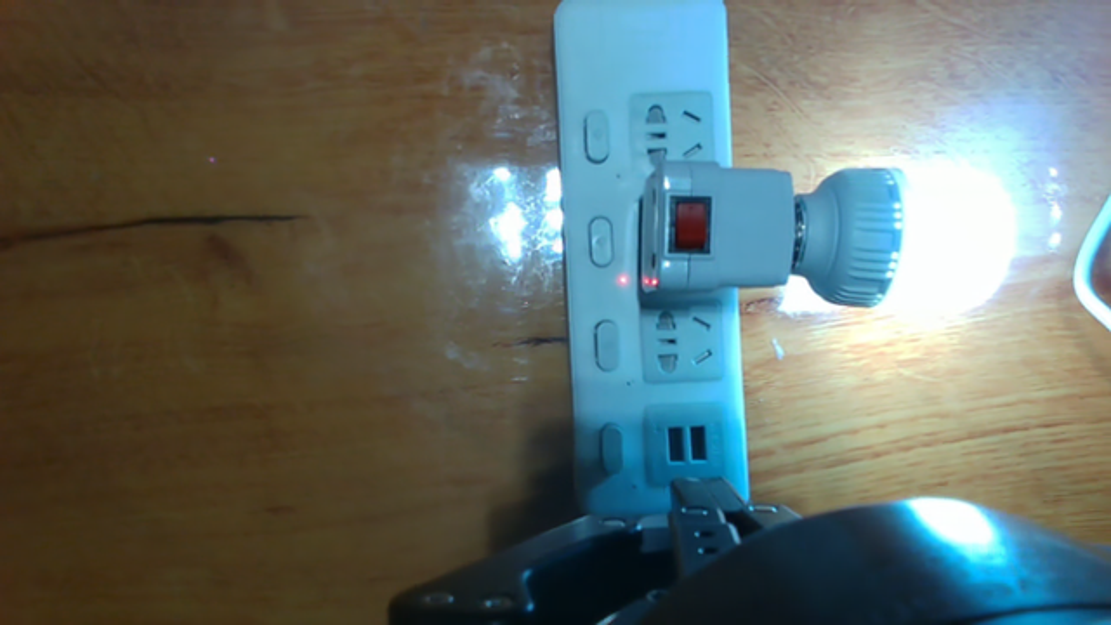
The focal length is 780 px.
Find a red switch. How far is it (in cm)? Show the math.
Location: (691, 210)
Opposite edges: (691, 202), (691, 250)
Apparent span = 250 - 202 = 48 px
True span ≈ 1.6 cm
Distance from the camera = focal length · true span / apparent span = 780 · 1.6 / 48 = 26.0 cm
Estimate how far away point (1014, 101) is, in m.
0.35
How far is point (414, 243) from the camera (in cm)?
34.6
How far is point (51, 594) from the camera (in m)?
0.34
